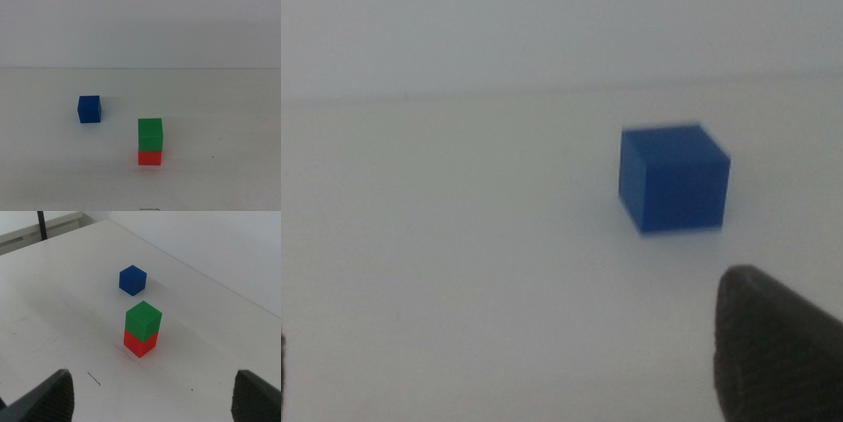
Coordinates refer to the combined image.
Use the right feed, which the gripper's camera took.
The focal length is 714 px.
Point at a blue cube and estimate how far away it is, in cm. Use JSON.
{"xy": [673, 177], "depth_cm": 42.4}
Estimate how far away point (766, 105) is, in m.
0.599
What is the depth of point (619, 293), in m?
0.397
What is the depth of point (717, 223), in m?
0.441
